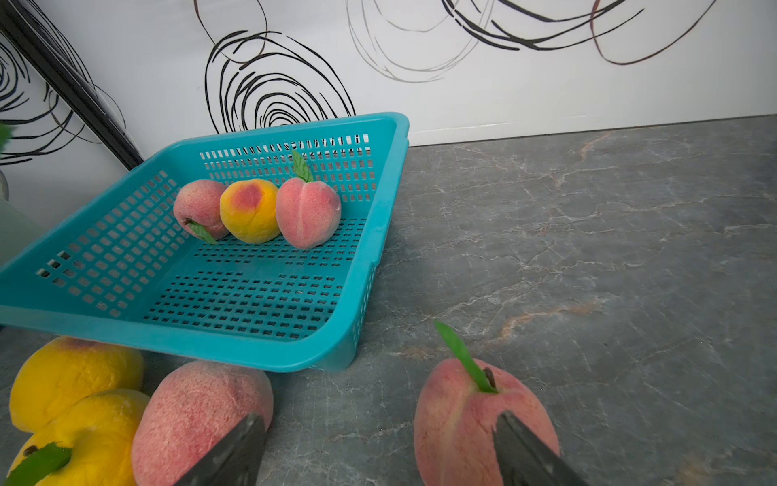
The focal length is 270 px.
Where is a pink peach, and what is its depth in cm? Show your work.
Location: (308, 209)
Edges: (276, 209), (339, 219)
Apparent size = √((339 - 276)² + (219 - 209)²) = 64 px
Real size ≈ 6.7 cm
Depth = focal length · real size / apparent size = 270 · 6.7 / 64 = 28.3 cm
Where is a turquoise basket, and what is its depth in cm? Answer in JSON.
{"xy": [117, 279], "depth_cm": 31.0}
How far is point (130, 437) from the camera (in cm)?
17.3
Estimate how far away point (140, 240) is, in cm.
33.4
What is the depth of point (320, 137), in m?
0.324
